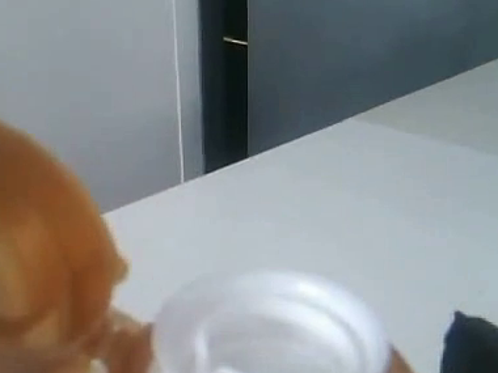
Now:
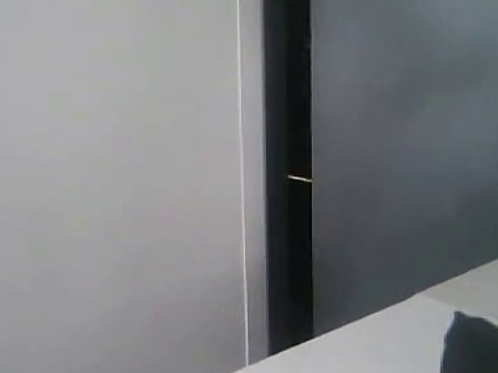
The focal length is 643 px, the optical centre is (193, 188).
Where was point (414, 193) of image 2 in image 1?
[350, 29]
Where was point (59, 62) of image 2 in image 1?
out of view
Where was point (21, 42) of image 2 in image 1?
out of view
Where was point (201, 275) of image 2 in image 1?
[132, 114]
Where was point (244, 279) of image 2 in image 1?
[177, 119]
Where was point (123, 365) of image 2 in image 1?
hidden
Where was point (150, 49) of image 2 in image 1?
out of view
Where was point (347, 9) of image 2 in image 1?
out of view
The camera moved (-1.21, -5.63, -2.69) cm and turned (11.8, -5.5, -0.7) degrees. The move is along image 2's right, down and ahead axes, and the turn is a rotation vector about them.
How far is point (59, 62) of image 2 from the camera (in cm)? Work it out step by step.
In image 1: out of view, so can't triangulate
Estimated depth ≈ 98.4 cm
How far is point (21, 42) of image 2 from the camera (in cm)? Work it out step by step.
In image 1: out of view, so can't triangulate
Estimated depth ≈ 94.4 cm
